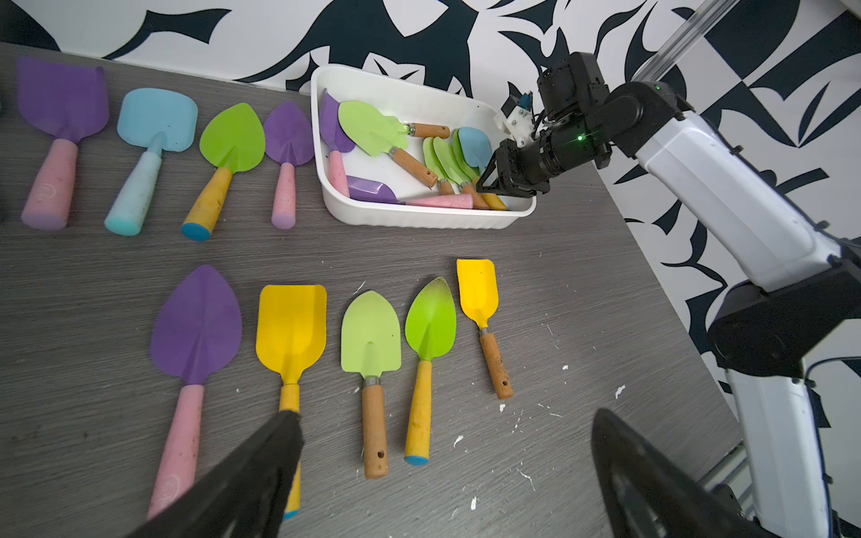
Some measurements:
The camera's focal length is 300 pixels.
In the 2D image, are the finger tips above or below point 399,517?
above
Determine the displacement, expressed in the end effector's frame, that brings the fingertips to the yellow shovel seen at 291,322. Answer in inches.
6.3 in left, 4.6 in down and 7.9 in forward
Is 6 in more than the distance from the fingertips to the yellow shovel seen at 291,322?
no
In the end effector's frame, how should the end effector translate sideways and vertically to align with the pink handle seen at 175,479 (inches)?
8.1 in left and 6.3 in down
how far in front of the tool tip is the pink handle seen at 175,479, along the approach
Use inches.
2.9 in
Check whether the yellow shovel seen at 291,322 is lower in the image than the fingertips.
no
